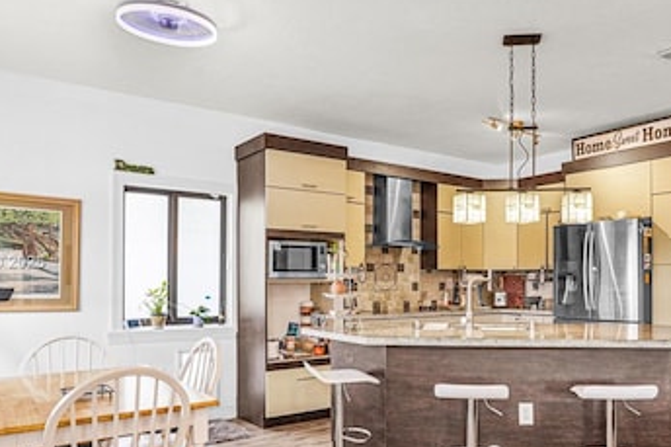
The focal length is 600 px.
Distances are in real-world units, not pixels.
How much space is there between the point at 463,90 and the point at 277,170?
1750 mm

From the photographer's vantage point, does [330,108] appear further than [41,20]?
Yes

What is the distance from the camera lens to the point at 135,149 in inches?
207

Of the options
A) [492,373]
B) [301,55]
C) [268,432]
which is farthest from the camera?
[268,432]

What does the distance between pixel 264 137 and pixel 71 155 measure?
1.47m

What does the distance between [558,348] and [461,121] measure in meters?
2.86

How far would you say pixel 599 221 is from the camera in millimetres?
5161

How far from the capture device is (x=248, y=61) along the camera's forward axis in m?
4.32

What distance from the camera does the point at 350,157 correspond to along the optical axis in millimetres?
6281

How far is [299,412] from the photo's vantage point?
5297mm

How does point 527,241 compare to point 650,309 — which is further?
point 527,241

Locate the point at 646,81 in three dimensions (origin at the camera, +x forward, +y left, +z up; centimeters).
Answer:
(431, -233, 107)

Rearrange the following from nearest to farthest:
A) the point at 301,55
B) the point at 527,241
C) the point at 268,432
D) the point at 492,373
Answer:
the point at 492,373, the point at 301,55, the point at 268,432, the point at 527,241

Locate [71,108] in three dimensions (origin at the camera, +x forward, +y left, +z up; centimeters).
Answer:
(502, 198, 86)

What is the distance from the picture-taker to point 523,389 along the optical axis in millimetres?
3387

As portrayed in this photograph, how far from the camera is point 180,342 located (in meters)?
5.28

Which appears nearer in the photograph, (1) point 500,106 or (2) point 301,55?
(2) point 301,55

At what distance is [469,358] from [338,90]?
2.43 metres

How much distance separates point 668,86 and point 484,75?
148 cm

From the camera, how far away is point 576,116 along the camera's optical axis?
17.3 ft

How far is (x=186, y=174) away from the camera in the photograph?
5496 millimetres

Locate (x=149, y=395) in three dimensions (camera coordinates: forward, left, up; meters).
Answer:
(2.74, 0.80, -0.76)

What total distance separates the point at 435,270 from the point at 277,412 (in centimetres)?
253
